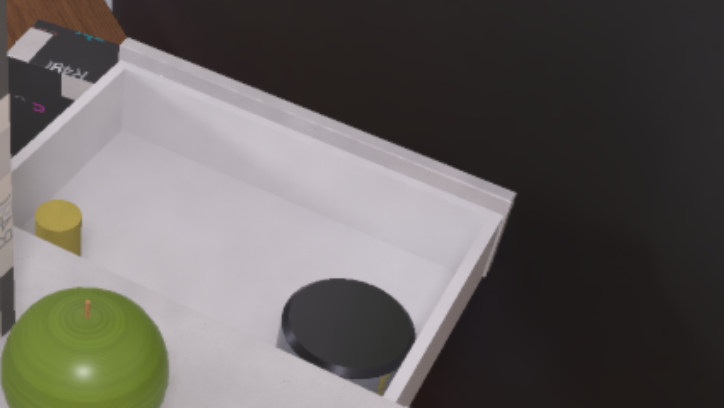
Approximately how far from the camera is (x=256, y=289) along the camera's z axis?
82.8 centimetres

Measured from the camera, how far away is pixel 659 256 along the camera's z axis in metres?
0.853

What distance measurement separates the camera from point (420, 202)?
853 mm

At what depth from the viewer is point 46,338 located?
0.556 metres

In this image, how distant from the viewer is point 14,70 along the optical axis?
98.9 cm
